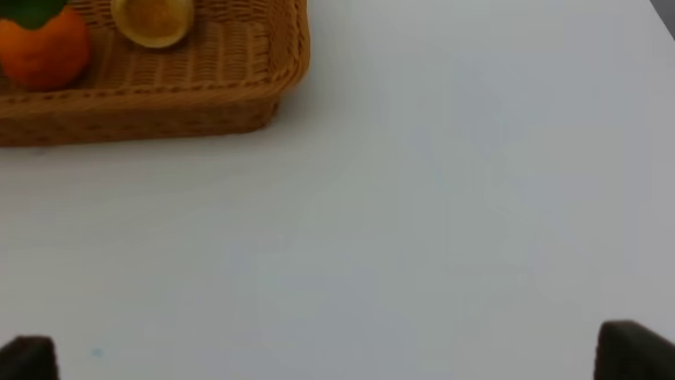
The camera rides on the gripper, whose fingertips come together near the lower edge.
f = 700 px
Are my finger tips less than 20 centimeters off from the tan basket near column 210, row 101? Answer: no
